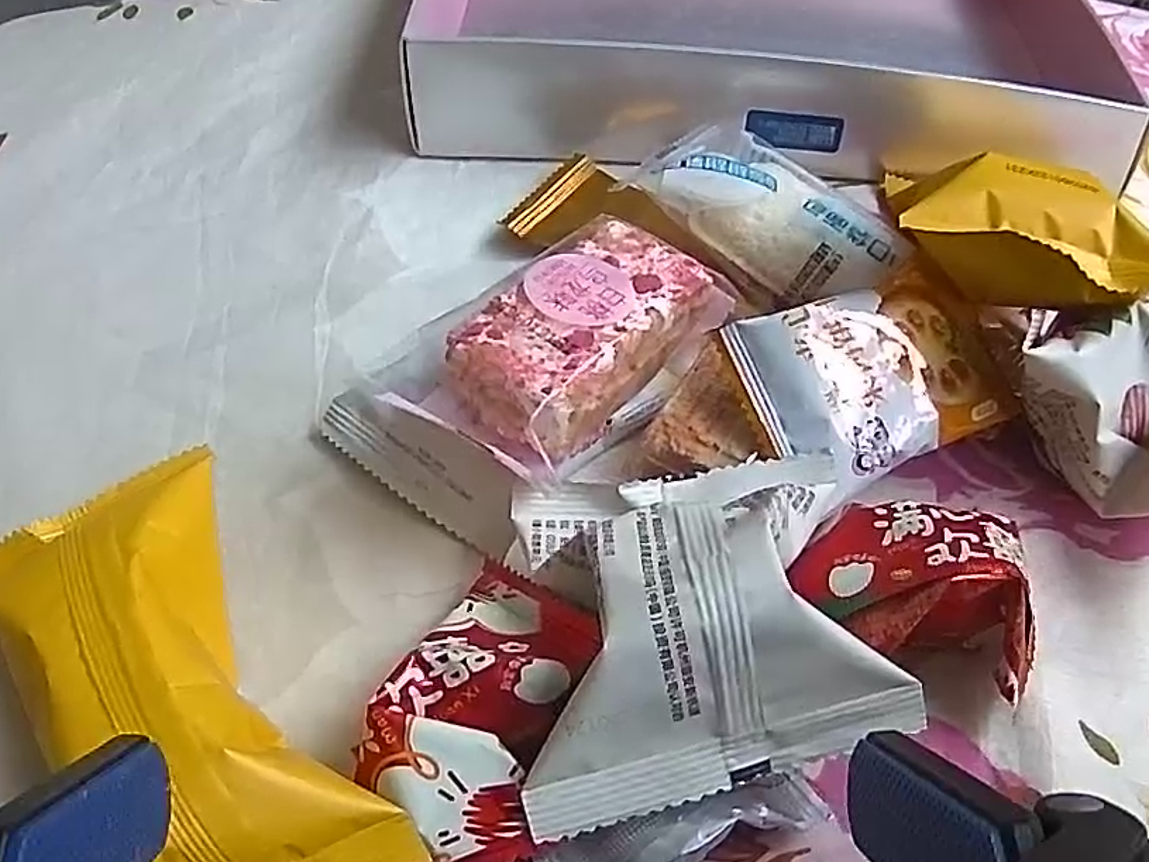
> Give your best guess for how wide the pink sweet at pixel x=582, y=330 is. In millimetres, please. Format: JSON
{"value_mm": 39}
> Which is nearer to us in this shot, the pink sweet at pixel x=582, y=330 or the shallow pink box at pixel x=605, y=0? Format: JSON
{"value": "pink sweet"}
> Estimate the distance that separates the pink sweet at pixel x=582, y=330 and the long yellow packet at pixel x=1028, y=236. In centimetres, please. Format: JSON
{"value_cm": 11}
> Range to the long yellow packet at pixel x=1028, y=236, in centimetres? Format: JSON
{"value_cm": 21}
